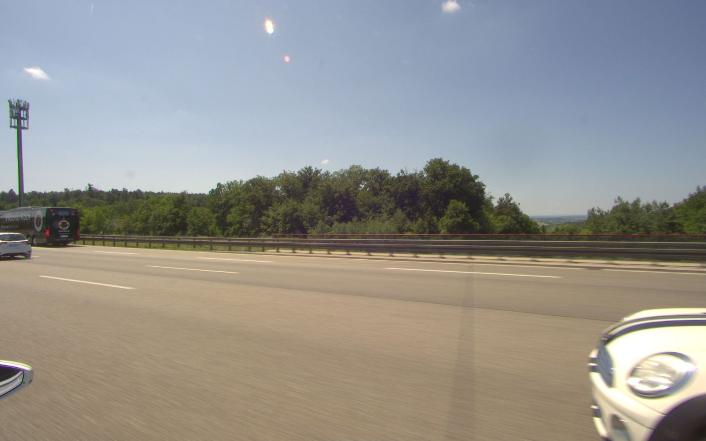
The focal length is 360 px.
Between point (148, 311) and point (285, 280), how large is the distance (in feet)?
15.6

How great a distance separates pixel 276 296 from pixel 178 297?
7.66 feet

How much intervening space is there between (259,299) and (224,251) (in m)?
18.8

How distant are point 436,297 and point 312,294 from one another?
9.66ft

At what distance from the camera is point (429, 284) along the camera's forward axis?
10104 millimetres

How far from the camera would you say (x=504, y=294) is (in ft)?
28.1

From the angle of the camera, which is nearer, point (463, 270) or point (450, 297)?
point (450, 297)

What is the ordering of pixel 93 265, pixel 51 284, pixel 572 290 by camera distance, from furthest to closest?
pixel 93 265 → pixel 51 284 → pixel 572 290

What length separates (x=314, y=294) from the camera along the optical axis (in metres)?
8.72

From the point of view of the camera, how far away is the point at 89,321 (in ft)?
21.1

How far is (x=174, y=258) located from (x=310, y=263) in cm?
880

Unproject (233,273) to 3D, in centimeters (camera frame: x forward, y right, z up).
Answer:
(1340, -443, -189)

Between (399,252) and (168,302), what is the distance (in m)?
13.3

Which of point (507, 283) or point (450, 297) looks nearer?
point (450, 297)

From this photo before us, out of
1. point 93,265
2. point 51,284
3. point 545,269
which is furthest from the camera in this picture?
point 93,265

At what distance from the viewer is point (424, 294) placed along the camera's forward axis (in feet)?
27.9

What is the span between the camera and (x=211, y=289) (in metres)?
9.75

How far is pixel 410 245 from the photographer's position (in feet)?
63.2

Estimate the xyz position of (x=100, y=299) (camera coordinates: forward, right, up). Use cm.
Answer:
(848, -594, -180)

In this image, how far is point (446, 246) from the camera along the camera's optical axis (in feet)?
55.3

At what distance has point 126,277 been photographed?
12.7 meters

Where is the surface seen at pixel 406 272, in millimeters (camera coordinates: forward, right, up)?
(13057, 1946, -1821)

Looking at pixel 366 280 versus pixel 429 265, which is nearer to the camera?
pixel 366 280
